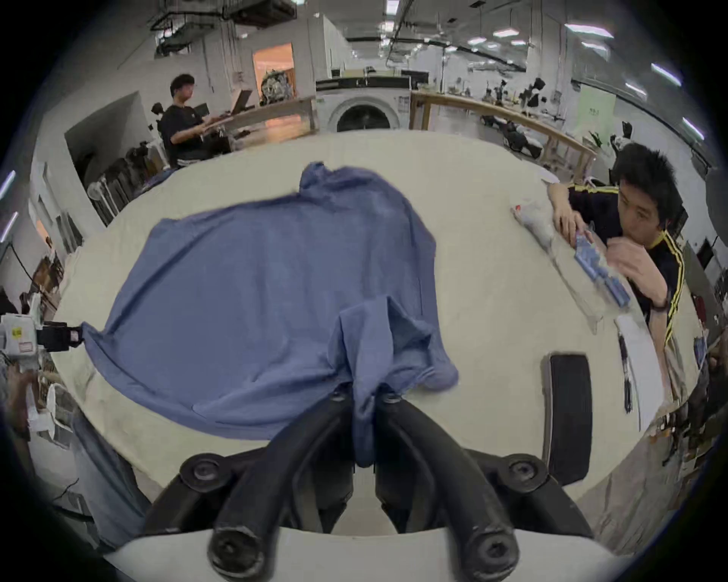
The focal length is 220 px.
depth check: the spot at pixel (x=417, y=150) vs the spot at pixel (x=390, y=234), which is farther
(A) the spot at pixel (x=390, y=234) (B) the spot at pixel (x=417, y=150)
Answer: (B)
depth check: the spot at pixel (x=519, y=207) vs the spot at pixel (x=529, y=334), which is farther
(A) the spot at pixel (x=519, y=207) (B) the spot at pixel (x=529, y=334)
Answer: (A)
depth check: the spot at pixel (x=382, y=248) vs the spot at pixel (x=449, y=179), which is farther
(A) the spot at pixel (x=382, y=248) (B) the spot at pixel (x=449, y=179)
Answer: (B)
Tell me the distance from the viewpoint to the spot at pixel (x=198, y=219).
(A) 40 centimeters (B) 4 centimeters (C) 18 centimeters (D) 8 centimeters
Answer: (A)
